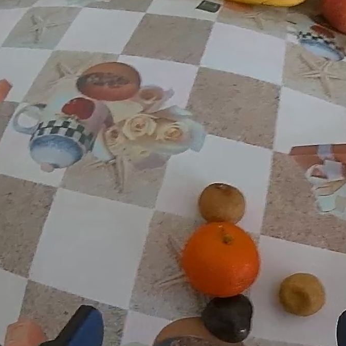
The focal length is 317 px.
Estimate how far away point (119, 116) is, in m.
0.208
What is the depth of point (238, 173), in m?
0.204
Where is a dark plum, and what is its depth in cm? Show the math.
Location: (228, 318)
Endpoints: (200, 319), (252, 319)
Size in the image = 252 - 200 = 52 px
Actual size ≈ 2.7 cm
Distance = focal length * actual size / size in the image = 317 * 2.7 / 52 = 16.5 cm
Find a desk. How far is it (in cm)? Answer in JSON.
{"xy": [89, 218], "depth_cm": 18.3}
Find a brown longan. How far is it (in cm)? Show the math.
Location: (222, 202)
Endpoints: (198, 202), (246, 203)
Size in the image = sqrt((246 - 198)^2 + (203 - 202)^2) = 48 px
Actual size ≈ 2.7 cm
Distance = focal length * actual size / size in the image = 317 * 2.7 / 48 = 17.8 cm
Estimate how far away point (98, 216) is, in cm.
18.4
